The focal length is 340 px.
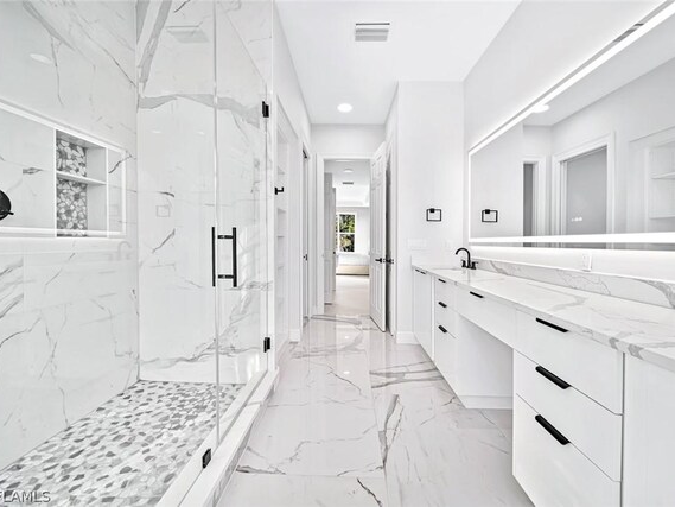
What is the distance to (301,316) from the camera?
367cm

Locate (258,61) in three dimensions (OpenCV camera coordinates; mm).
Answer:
(-556, -1347, 2389)

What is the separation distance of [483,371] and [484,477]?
2.39 ft

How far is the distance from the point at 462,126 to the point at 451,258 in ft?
4.45

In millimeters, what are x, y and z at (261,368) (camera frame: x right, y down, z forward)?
(-517, 787, 2325)

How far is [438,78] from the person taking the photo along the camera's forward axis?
11.2 ft

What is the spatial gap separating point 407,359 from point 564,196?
1.86 meters

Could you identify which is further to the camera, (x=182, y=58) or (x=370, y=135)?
(x=370, y=135)

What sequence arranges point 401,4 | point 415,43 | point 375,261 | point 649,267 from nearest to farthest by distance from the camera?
point 649,267
point 401,4
point 415,43
point 375,261

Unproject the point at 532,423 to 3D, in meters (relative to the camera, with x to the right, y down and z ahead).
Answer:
(0.72, 0.63, 1.24)

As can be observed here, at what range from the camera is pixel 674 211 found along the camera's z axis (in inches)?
47.2

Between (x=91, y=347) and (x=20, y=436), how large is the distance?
55 cm

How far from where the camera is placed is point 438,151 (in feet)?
11.4

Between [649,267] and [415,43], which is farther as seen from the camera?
[415,43]

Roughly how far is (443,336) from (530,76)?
1857 millimetres

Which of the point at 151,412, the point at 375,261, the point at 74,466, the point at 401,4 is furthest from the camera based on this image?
the point at 375,261

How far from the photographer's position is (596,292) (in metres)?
1.58

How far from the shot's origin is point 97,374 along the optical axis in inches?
80.5

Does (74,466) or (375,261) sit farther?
(375,261)

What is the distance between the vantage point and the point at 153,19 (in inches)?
89.7

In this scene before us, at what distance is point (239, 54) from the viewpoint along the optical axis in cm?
212

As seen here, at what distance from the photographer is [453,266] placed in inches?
134

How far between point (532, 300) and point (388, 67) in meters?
2.69
